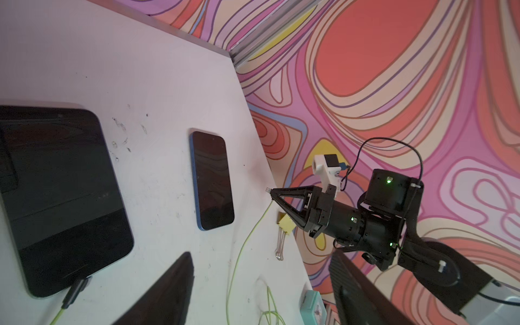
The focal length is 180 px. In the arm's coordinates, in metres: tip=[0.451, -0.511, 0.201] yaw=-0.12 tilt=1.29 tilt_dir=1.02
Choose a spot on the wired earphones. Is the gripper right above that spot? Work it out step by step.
Wired earphones: pixel (234, 267)
Spot straight below the gripper: (115, 274)
Gap right in the picture ≈ 0.163 m
Gap up in the picture ≈ 0.016 m
Picture right, in the arm's axes = (cos(yaw), sin(yaw)) = (cos(-0.12), sin(-0.12)) = (0.993, -0.120)
Picture up, in the arm's axes = (-sin(yaw), cos(yaw)) = (0.120, 0.993)
Move = gap right · picture right + gap up · picture up = 0.163 · (0.993, -0.120) + 0.016 · (0.120, 0.993) = (0.164, -0.004) m
Target = tip + move = (0.451, -0.511) + (0.164, -0.004) = (0.615, -0.515) m
Distance to move = √(0.164² + (-0.004)²) = 0.164 m
Lined up (within 0.02 m)? 0.164 ≥ 0.02, so no
